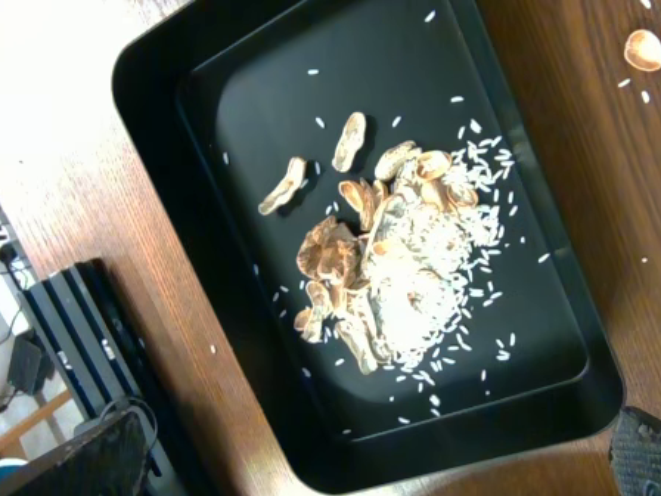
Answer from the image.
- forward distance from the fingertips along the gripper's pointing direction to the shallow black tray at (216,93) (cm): 22.3
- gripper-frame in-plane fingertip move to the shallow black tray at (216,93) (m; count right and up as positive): [-0.097, 0.040]
